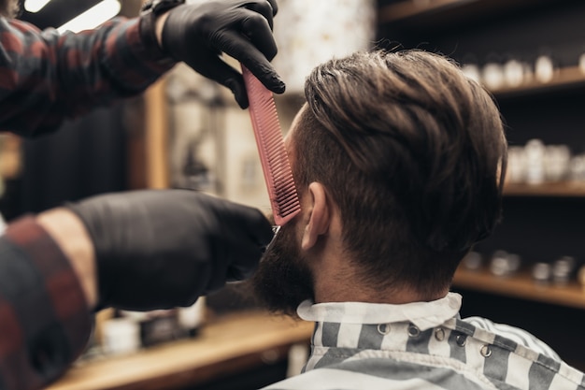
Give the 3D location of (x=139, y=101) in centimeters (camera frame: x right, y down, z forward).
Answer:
(-80, -49, 277)

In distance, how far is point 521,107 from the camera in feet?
11.3

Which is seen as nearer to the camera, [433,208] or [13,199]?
[433,208]

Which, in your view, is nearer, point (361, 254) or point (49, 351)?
point (49, 351)

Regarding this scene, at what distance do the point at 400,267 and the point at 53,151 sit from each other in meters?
2.01

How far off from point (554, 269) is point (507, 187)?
21.4 inches

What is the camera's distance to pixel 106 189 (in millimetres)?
2662

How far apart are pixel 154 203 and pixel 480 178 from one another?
58cm

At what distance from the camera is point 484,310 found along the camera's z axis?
144 inches

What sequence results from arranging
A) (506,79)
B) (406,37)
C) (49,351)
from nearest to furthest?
(49,351), (506,79), (406,37)

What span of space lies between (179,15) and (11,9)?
0.38m

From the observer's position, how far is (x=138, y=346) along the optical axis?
8.61 feet

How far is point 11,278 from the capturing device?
56 centimetres

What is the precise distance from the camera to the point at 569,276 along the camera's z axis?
10.0ft

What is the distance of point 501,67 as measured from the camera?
329cm

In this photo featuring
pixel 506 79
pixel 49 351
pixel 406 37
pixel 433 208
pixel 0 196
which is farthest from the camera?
pixel 406 37

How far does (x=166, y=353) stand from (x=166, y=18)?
1823mm

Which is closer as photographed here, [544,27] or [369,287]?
[369,287]

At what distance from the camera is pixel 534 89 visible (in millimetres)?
3057

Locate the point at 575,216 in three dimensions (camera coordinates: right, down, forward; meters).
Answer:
(1.68, 0.13, 3.14)

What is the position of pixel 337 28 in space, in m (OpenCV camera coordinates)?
(0.25, -0.93, 2.97)

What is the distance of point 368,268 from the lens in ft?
3.39

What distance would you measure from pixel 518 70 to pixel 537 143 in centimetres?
47
